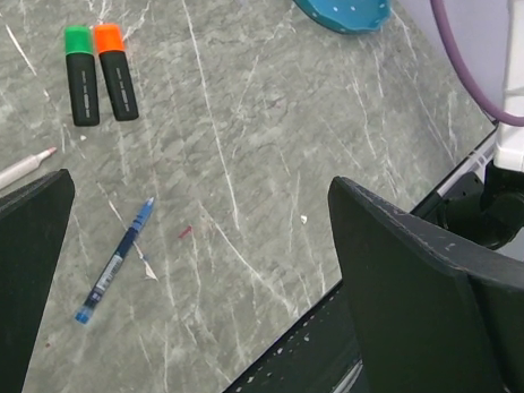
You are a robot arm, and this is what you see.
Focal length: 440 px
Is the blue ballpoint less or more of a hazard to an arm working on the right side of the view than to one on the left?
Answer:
less
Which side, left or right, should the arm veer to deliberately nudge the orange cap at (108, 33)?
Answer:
left
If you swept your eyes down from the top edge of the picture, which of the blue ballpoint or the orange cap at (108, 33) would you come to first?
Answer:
the orange cap
